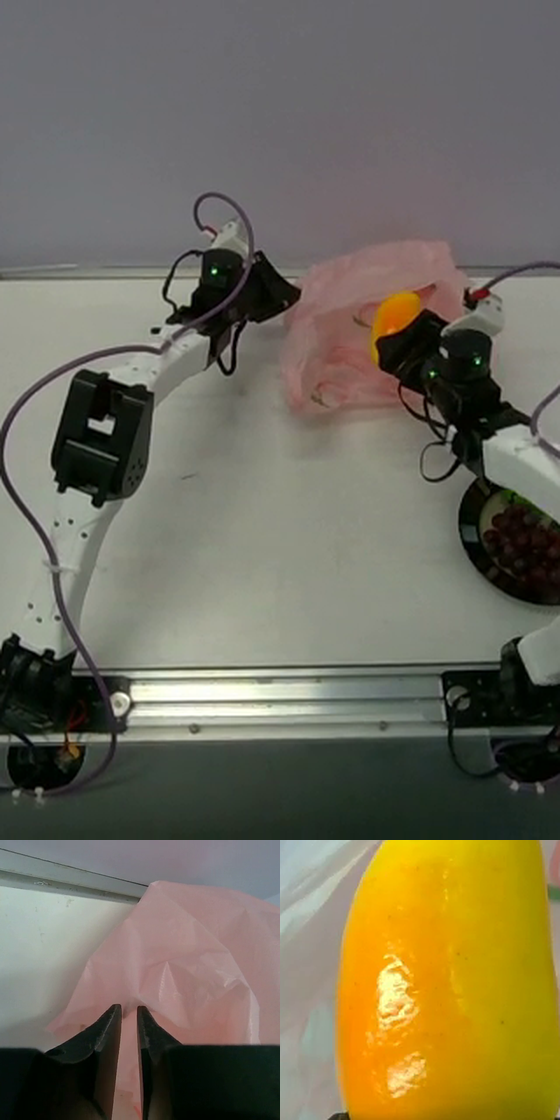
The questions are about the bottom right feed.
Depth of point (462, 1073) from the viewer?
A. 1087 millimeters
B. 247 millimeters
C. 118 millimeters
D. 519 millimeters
C.
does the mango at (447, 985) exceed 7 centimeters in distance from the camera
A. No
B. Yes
B.
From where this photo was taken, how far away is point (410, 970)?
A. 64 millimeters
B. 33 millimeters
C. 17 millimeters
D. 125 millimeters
D.
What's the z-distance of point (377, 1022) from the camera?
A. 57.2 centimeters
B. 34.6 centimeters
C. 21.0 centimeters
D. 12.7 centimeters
D.
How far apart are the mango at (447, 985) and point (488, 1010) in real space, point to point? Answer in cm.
1.1 centimeters.
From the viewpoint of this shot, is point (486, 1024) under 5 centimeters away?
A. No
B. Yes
A.
